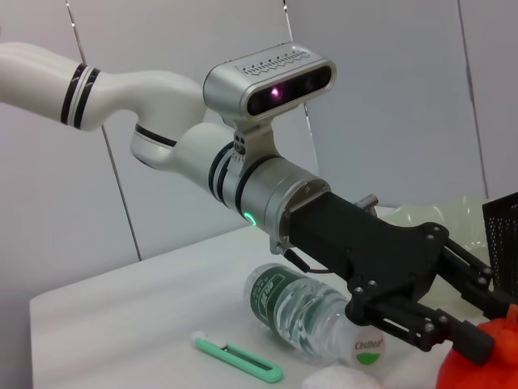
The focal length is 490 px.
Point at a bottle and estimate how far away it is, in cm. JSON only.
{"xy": [301, 308], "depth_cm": 40.7}
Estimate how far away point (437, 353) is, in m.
0.39
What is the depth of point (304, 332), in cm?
39.5
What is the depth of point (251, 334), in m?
0.49
